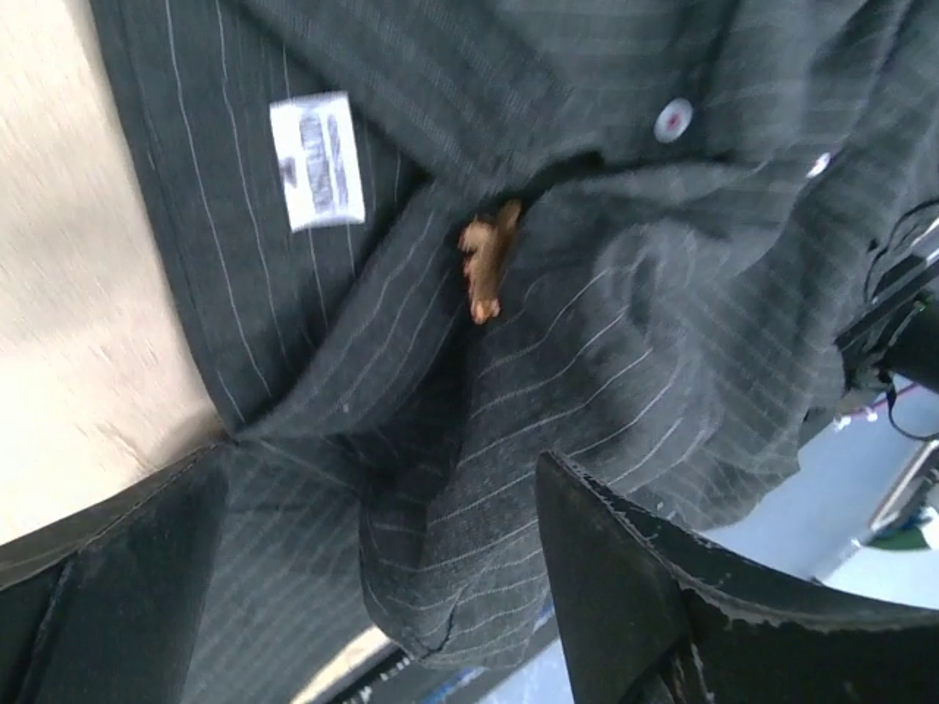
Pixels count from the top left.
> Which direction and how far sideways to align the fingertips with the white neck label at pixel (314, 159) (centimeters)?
2.0 centimeters left.
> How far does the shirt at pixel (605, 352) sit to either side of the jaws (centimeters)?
5.9 centimeters right.
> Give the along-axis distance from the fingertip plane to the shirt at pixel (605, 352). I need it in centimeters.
About 3.3 centimeters.
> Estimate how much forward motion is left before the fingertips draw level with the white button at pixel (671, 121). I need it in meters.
About 0.107 meters.
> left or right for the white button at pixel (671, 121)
Right.
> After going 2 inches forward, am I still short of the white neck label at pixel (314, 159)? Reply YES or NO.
YES.
